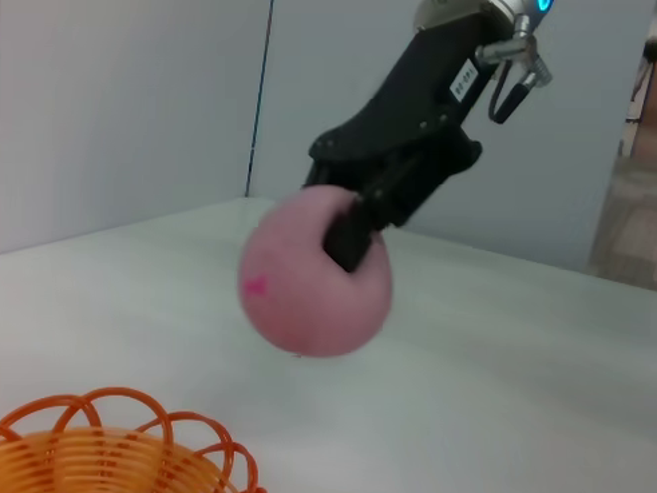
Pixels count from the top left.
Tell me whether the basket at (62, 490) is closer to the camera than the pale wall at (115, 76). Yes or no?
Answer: yes
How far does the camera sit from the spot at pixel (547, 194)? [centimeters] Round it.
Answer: 80 centimeters
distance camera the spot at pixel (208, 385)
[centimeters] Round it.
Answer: 43 centimeters
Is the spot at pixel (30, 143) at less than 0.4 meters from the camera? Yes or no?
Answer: no
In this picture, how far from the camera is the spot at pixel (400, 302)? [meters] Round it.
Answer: 0.62 meters
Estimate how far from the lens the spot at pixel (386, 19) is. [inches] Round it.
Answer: 32 inches
